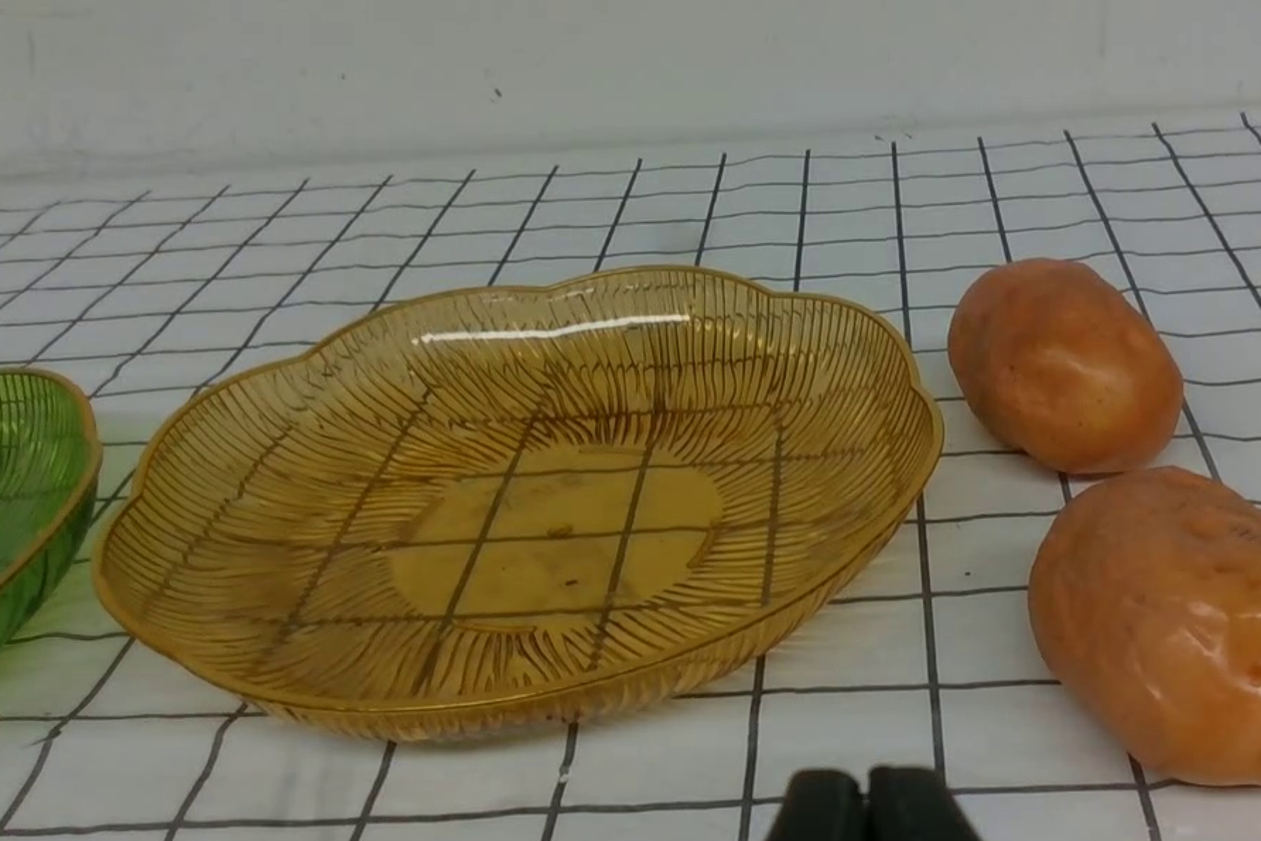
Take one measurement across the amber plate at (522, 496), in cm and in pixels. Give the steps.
Actual size ≈ 24.2 cm
Edge pixels: (94, 562), (941, 446)
Apparent size = √((941 − 94)² + (562 − 446)²) = 855 px
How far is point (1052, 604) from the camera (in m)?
0.318
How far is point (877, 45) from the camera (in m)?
0.706
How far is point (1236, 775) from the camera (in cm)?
28.9
